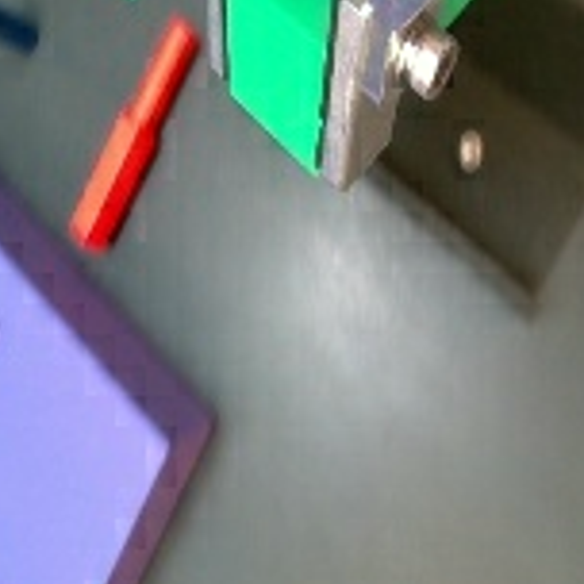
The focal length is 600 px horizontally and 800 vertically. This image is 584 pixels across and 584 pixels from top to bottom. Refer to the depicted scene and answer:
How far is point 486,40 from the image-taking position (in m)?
0.266

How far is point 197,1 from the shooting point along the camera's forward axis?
311mm

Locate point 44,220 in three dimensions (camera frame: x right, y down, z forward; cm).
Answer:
(-14.5, -3.1, 34.2)

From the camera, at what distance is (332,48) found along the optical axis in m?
0.126

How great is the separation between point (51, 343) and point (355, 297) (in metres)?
0.144

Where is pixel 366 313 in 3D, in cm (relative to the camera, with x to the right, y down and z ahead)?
(3.5, 0.7, 29.0)

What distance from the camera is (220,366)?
1.025 feet

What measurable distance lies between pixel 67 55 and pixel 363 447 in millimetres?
232

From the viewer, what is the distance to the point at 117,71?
32.6cm

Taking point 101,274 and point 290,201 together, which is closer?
point 290,201

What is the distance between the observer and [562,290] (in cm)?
26.6

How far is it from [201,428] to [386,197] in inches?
4.78

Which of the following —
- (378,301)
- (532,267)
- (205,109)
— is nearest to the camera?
(532,267)

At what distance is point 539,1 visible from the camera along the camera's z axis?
0.858 feet

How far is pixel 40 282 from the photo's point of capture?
0.291 meters

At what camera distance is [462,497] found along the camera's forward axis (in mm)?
280

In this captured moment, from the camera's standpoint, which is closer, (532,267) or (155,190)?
(532,267)

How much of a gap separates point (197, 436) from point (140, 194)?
0.103 m

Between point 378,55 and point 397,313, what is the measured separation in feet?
0.597

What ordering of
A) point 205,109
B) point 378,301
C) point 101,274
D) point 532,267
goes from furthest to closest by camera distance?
point 101,274, point 205,109, point 378,301, point 532,267

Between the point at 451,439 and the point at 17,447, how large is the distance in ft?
0.665

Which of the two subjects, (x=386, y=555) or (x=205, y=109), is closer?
(x=386, y=555)

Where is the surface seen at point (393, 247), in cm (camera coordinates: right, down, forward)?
(4.7, -1.6, 28.6)
